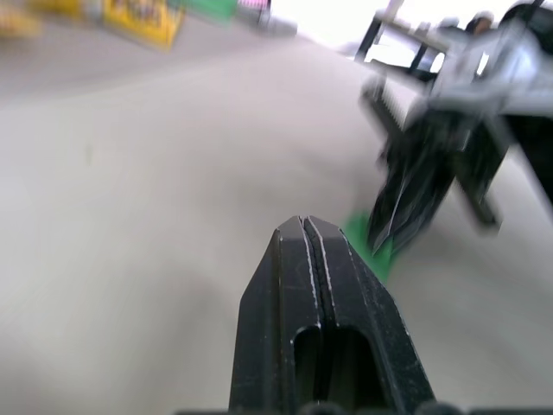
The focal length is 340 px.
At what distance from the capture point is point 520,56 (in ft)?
0.65

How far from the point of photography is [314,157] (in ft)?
0.86

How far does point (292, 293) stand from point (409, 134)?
0.18 m

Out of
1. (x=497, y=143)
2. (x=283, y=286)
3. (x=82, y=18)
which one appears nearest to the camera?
(x=283, y=286)

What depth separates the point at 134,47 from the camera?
0.32m

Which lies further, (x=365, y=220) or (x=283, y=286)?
(x=365, y=220)

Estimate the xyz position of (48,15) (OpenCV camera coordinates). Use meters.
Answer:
(-0.208, -0.173, 0.306)

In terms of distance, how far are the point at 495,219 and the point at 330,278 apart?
168 millimetres

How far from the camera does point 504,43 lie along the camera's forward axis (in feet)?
0.69

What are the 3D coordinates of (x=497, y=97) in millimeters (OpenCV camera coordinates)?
(121, -60, 185)

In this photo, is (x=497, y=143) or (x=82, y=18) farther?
(x=82, y=18)

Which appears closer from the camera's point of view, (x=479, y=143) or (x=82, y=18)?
(x=479, y=143)

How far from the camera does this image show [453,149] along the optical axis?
7.35 inches

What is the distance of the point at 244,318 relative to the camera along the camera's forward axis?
0.213 ft

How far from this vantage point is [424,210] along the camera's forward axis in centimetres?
19.9

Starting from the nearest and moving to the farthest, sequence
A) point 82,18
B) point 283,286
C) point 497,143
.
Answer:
point 283,286 < point 497,143 < point 82,18

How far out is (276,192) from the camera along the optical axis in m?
0.21

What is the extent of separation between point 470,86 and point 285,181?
0.13 metres

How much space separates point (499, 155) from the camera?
0.19m

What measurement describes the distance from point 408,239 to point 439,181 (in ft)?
0.13

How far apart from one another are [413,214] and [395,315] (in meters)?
0.15

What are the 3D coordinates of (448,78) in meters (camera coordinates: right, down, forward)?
(0.114, -0.085, 0.225)

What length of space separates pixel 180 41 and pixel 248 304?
15.14 inches
